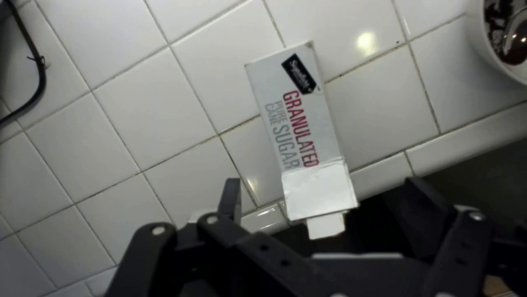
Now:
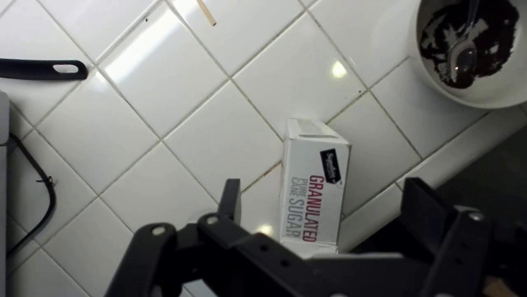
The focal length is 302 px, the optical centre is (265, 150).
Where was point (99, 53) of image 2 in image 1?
out of view
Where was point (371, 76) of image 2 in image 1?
[416, 28]
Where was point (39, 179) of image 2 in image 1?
[31, 56]
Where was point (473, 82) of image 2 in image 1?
[525, 59]
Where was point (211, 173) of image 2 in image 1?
[215, 95]
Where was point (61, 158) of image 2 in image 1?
[58, 39]
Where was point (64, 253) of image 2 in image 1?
[47, 143]
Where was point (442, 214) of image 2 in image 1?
on the gripper
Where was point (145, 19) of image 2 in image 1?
out of view
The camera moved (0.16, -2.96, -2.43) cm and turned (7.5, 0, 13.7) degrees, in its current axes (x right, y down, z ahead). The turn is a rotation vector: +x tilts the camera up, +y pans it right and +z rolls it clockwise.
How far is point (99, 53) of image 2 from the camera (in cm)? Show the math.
Match in image 1: out of view, so can't triangulate
Estimated depth ≈ 34.8 cm
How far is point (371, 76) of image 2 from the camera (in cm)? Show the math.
Match in image 1: (416, 28)
Lens distortion: small
Without the rotation = (416, 28) rotated by (-7.5, 0, -13.7) degrees = (382, 41)
Parallax in y = 41 − 76 = -35 px
Pixels from centre = 41 − 150 = -109 px
Depth = (focal length × move down − pixels from centre × move ahead) ÷ parallax = (302 × (-2.96) − (-109) × (-2.43)) ÷ (-35) = (-893.92 − 264.87) ÷ (-35) = -1158.79 ÷ (-35) = 33.1 cm
